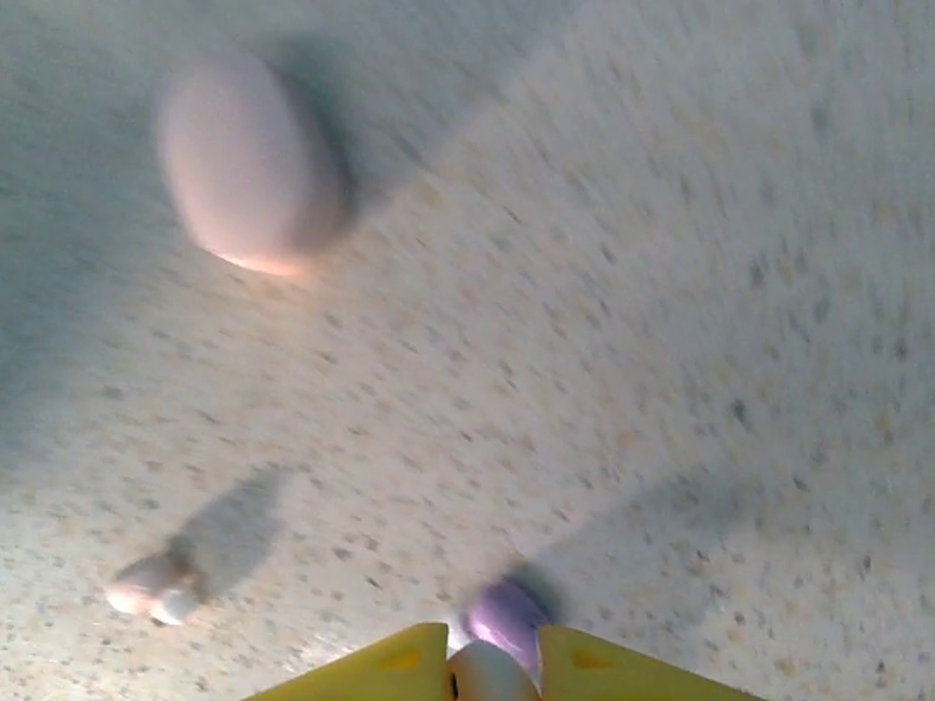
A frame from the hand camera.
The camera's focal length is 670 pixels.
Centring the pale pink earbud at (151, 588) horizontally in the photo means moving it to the right.
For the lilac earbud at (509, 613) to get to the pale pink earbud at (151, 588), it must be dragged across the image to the left.
